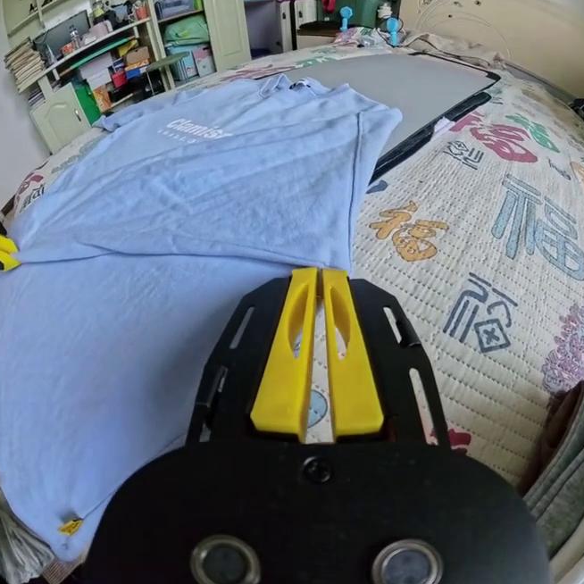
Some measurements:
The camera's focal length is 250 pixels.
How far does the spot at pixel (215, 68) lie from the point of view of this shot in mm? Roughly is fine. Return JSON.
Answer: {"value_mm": 2559}
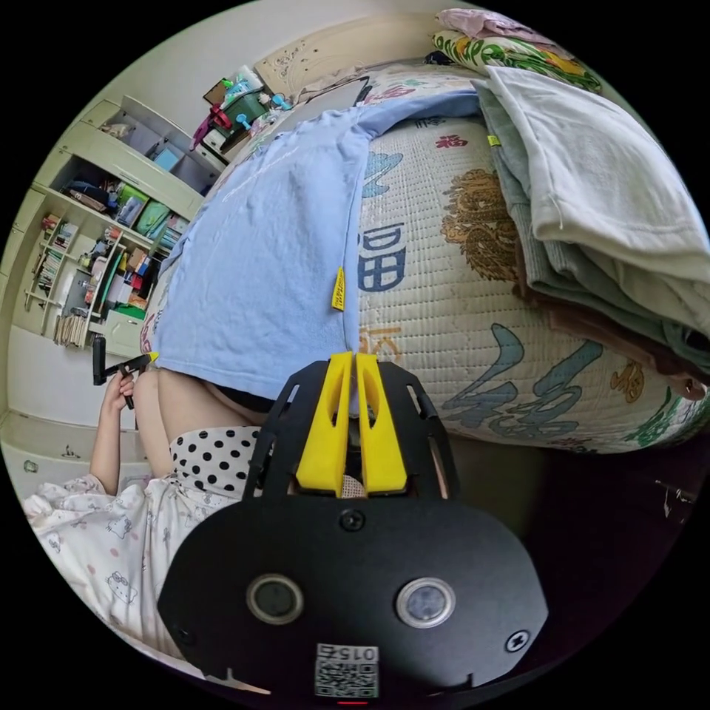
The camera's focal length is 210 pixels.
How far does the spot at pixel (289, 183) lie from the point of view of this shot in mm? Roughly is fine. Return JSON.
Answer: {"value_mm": 374}
